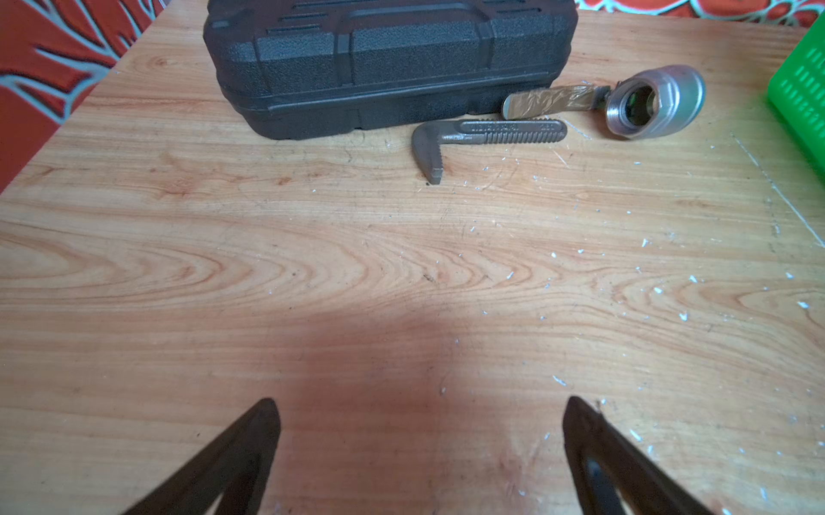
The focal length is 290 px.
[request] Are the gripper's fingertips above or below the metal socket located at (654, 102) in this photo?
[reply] The gripper's fingertips appear below the metal socket located at (654, 102) in the photo.
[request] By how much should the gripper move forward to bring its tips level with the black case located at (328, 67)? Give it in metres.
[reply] Something like 0.14 metres.
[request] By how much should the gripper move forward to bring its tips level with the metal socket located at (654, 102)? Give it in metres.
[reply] Something like 0.17 metres.
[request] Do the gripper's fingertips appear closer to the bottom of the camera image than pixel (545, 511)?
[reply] No.
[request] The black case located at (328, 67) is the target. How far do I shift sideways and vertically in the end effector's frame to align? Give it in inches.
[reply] The sideways and vertical offset from the gripper's axis to the black case located at (328, 67) is 2 inches to the left and 4 inches up.
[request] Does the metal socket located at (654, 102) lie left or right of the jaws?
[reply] The metal socket located at (654, 102)? right.
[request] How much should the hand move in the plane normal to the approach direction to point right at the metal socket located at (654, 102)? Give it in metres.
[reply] The gripper should go 0.17 metres to the right and 0.08 metres up.
